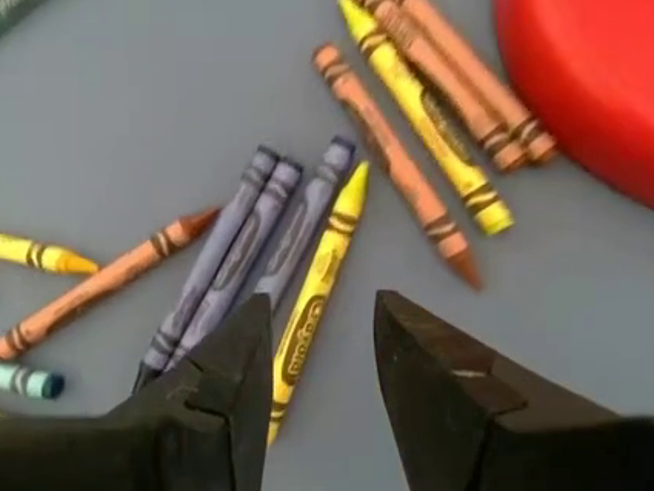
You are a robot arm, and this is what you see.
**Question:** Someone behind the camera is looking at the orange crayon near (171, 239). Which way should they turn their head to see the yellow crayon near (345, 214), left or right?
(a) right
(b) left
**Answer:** a

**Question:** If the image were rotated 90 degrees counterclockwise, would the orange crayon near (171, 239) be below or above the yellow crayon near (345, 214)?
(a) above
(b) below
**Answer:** b

